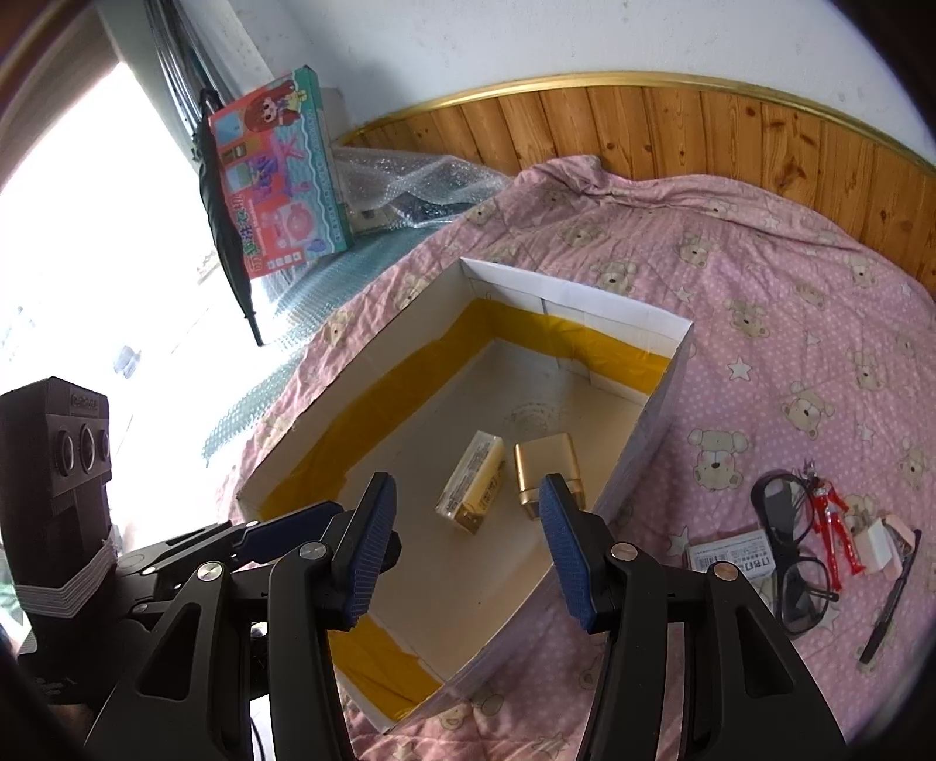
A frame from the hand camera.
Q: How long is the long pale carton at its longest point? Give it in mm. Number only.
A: 76
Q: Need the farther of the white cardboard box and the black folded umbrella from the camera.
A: black folded umbrella
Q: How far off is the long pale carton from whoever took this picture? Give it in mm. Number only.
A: 268
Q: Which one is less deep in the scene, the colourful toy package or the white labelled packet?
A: white labelled packet
